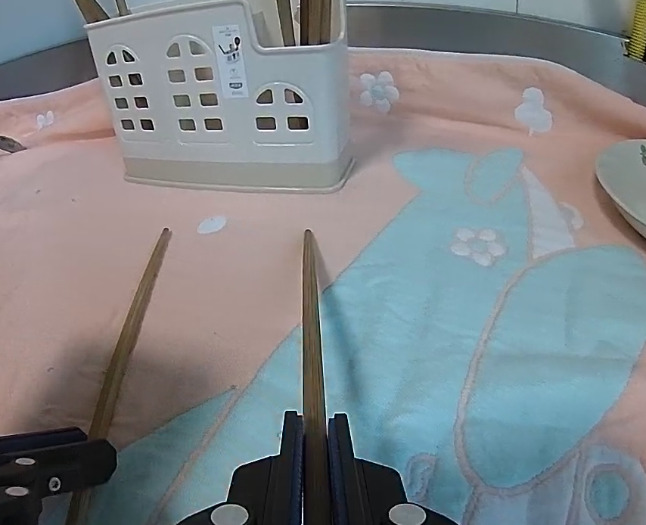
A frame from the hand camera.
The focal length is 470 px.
Between the spot at pixel <20, 260> and the spot at pixel <108, 206>, the one more in the foreground is the spot at pixel <20, 260>.
The scene depth at the spot at pixel <295, 337> is 9in.
Along the camera's viewing axis, the spot at pixel <63, 396> is 8in out.
In this image, the depth of the spot at pixel <171, 421> is roughly 7in.
